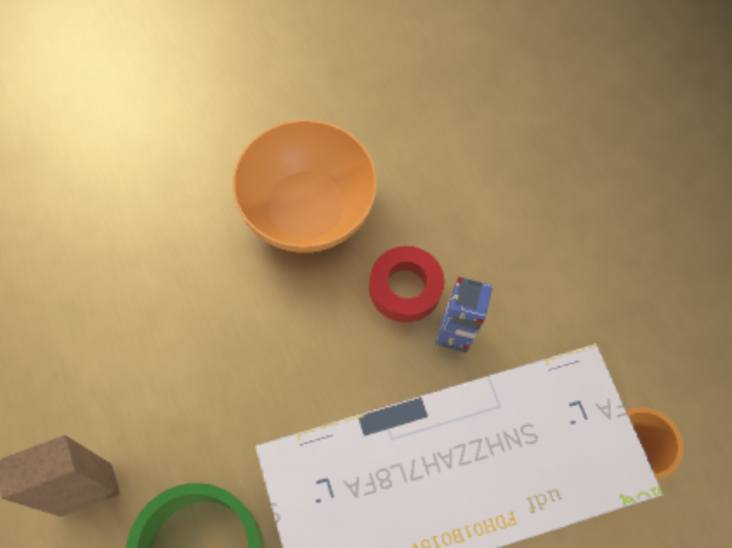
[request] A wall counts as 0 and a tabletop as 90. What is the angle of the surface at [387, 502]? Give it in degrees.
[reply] 90°
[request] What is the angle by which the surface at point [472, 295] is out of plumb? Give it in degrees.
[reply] 90°
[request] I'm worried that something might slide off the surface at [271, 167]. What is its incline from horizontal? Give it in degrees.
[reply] 46°
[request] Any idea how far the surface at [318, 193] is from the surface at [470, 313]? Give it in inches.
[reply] 7.7 in
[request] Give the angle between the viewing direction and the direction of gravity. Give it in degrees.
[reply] 23°
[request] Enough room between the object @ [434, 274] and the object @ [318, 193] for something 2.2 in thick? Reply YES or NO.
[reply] NO
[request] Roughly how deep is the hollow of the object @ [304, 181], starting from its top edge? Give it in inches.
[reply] 1.6 in
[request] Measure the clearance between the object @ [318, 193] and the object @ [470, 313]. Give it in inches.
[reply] 3.6 in
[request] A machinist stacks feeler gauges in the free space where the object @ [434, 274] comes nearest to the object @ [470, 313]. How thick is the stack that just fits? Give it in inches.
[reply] 0.3 in
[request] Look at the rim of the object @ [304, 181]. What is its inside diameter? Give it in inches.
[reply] 4.5 in
